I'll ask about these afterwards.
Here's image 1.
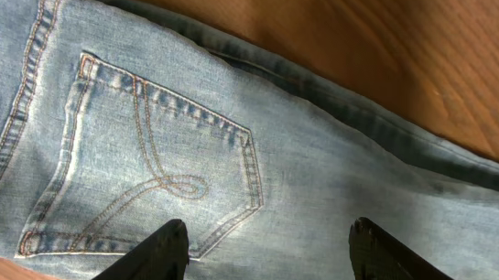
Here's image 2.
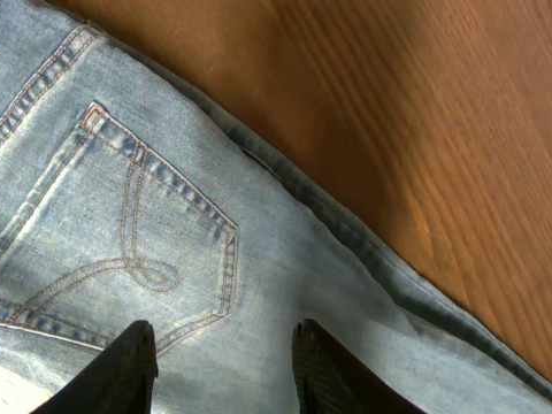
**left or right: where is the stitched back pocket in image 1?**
Left

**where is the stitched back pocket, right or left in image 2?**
Left

